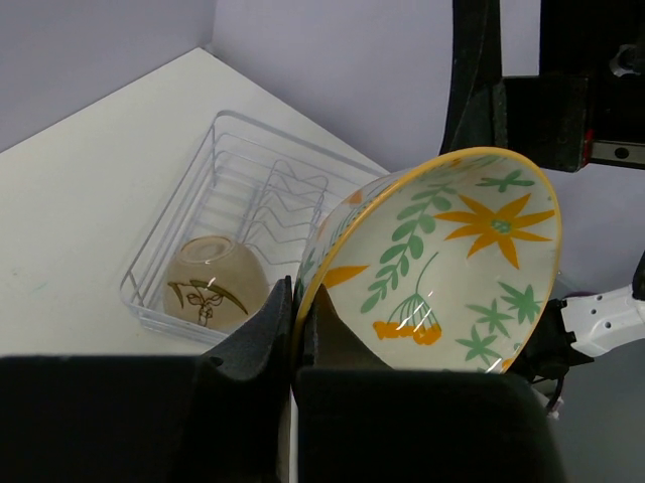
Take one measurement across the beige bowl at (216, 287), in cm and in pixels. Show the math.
Physical size ≈ 9.2 cm
Edge pixels: (203, 325), (231, 241)
Size in the image = √((231 - 203)² + (325 - 241)²) = 89 px
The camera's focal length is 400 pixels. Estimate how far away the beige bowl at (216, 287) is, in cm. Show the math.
Distance = focal length × physical size / size in the image = 400 × 9.2 / 89 = 41.3 cm
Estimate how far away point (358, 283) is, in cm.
17.4
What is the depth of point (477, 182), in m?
0.146
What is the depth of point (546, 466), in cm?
2.9
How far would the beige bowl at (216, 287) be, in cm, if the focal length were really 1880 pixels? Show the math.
Distance = focal length × physical size / size in the image = 1880 × 9.2 / 89 = 194.3 cm
